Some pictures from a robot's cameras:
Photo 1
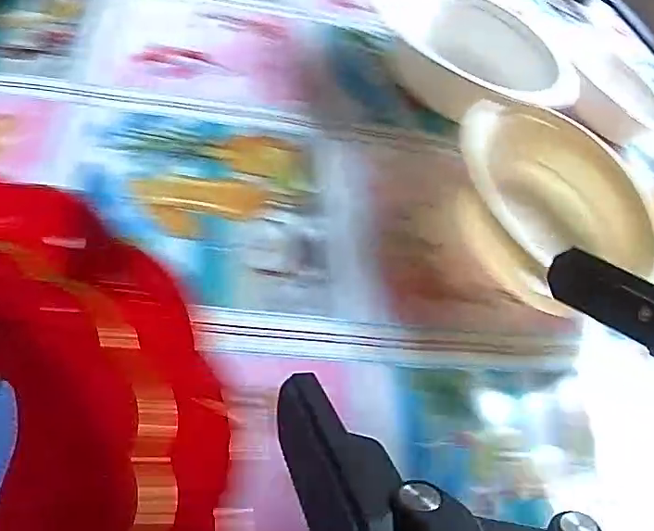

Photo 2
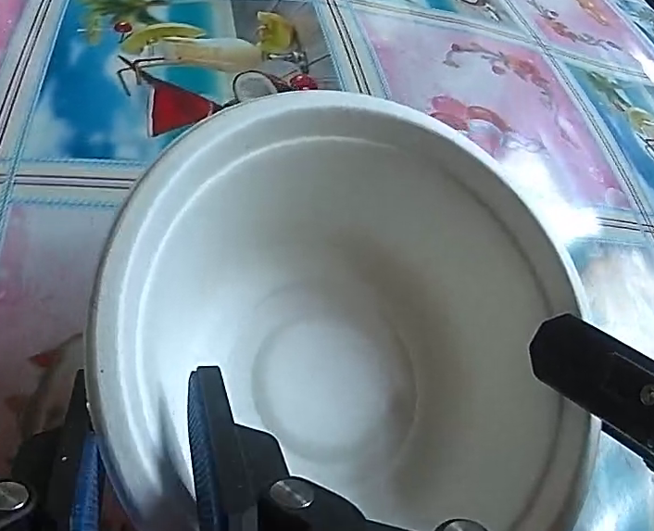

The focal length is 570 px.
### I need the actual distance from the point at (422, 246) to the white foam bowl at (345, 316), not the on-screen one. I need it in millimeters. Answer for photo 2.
about 30 millimeters

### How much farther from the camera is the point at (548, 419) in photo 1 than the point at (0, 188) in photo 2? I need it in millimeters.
96 millimeters

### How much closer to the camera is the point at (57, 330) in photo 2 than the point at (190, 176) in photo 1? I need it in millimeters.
133 millimeters

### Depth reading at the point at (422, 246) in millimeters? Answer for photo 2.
about 166 millimeters

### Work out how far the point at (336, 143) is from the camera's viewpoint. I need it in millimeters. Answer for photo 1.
about 332 millimeters

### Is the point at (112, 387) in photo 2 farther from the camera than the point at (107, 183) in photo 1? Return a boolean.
false

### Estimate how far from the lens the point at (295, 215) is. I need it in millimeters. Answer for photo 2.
about 151 millimeters

